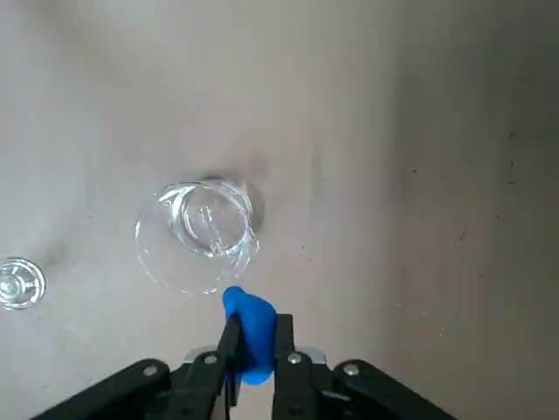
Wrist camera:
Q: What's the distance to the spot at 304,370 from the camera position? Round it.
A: Somewhere near 10 centimetres.
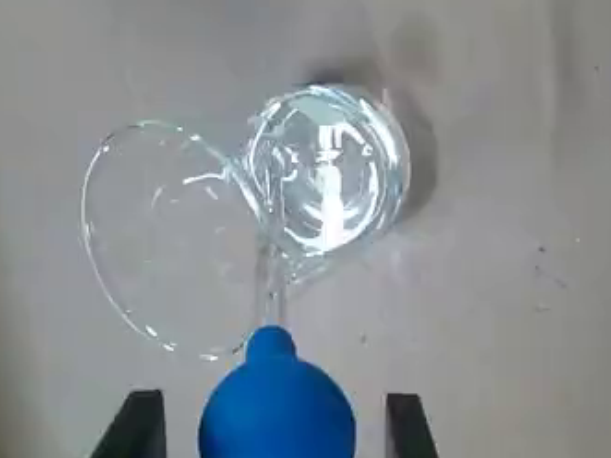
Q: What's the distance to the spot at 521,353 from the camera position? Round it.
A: Somewhere near 33 centimetres.
